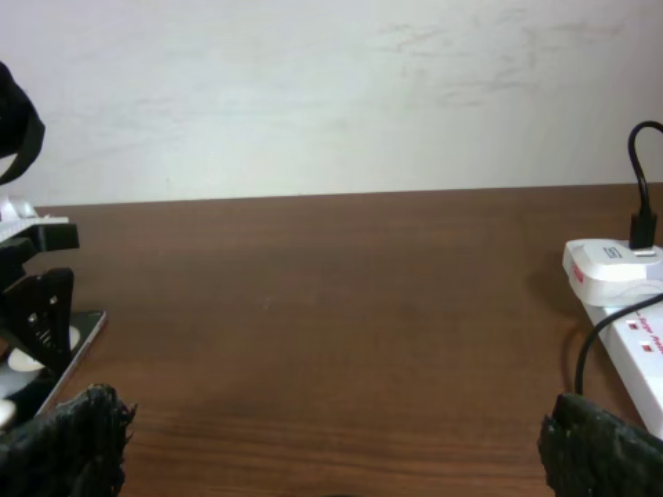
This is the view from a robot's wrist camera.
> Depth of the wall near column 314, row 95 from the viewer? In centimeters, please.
Looks like 56.6 cm.
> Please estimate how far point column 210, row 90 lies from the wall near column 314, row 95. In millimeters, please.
136 mm or so.
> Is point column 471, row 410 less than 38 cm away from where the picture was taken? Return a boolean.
true
